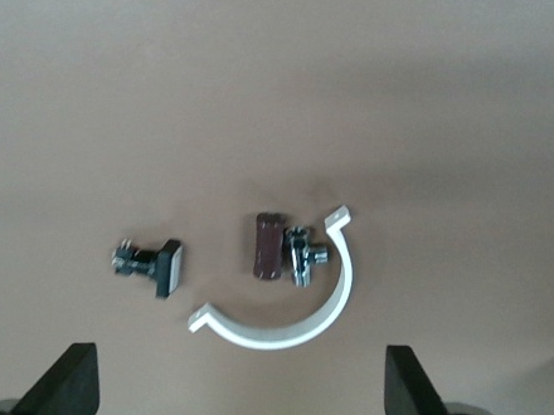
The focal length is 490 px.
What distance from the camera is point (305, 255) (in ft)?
1.565

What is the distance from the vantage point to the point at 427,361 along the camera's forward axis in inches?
21.81

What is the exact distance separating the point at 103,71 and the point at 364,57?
231 millimetres

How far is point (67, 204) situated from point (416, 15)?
0.365m

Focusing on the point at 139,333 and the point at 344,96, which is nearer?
the point at 344,96

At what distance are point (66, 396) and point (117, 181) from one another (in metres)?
0.351

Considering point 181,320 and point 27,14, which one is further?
point 181,320

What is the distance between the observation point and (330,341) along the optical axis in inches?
21.15

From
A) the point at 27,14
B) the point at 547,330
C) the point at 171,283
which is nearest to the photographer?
the point at 27,14

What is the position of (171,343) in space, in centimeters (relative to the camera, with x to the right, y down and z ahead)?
(-11.3, 14.6, 52.8)

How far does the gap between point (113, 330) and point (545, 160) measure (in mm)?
471

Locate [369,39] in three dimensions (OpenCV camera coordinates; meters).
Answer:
(0.082, -0.148, 0.425)

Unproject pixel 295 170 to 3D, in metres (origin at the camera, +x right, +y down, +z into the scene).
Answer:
(0.017, -0.036, 0.465)

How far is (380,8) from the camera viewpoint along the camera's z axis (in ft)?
1.363

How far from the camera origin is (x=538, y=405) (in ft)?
1.923

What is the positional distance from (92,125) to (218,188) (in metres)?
0.128

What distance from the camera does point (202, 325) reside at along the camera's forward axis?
0.522m

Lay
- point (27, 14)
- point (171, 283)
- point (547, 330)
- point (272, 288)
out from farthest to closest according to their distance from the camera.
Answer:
point (547, 330), point (272, 288), point (171, 283), point (27, 14)

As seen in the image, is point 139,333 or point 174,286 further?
point 139,333

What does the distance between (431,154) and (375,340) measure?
21.3cm

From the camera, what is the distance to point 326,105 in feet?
1.456

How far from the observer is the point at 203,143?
45.1 cm

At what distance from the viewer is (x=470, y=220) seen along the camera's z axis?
1.620 ft
